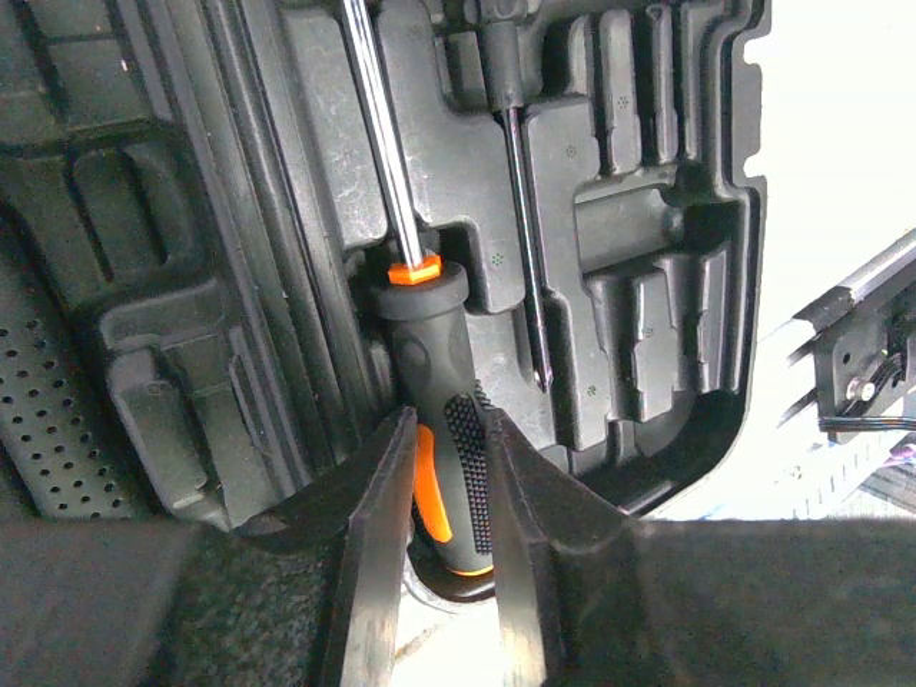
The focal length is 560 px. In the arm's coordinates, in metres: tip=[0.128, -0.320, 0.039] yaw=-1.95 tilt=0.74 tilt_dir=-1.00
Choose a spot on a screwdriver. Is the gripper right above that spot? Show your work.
Screwdriver: at (431, 329)
Going straight down, the gripper lands at: (447, 420)
Offset right in the image ≈ -0.005 m
Offset up in the image ≈ 0.027 m
Image right, in the arm's axes = (cos(yaw), sin(yaw)) = (cos(-1.95), sin(-1.95)) = (-0.370, -0.929)
Image up, in the arm's axes = (-sin(yaw), cos(yaw)) = (0.929, -0.370)
Move = offset right × image right + offset up × image up = -0.005 × (-0.370, -0.929) + 0.027 × (0.929, -0.370) = (0.027, -0.005) m
New position = tip + move = (0.128, -0.320) + (0.027, -0.005) = (0.155, -0.325) m
Length of the move = √(0.027² + (-0.005)²) = 0.027 m
Lined up (within 0.02 m)? 0.027 ≥ 0.02, so no
